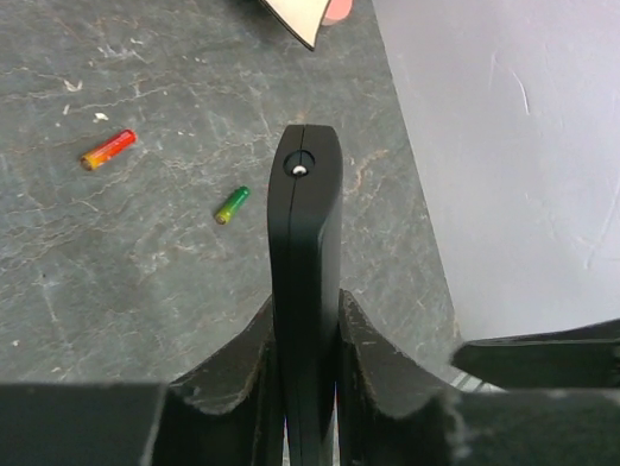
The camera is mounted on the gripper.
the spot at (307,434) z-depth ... 0.117 m
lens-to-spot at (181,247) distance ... 0.345 m
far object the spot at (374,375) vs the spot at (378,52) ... The spot at (378,52)
